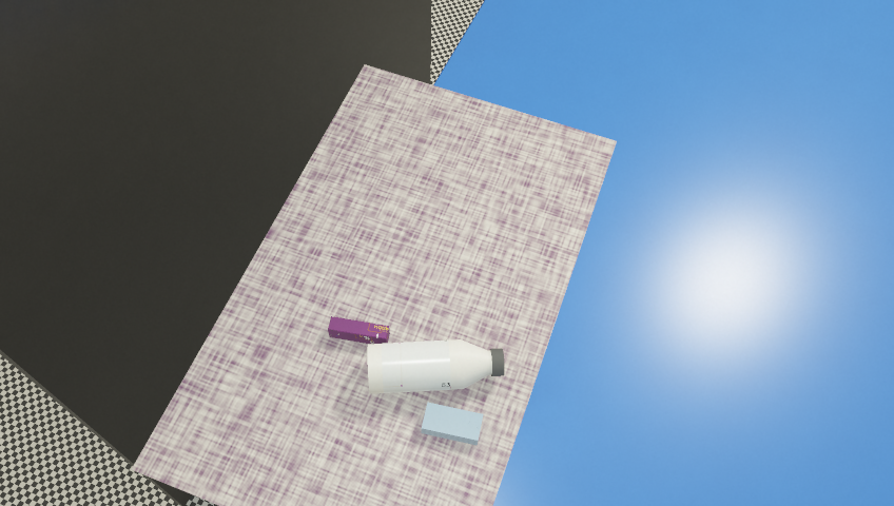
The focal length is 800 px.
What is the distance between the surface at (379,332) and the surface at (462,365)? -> 107 millimetres.
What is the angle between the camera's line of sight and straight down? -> 30 deg.
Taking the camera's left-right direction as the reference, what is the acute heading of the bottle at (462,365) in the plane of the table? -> 4 deg.
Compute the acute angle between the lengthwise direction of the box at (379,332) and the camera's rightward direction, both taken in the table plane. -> 10 deg.
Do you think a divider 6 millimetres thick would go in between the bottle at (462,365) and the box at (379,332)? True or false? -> True.
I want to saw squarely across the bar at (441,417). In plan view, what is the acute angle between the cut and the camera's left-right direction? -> 80 deg.
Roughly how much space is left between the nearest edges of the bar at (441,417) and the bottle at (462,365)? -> 12 millimetres.
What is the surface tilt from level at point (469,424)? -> 0 deg.
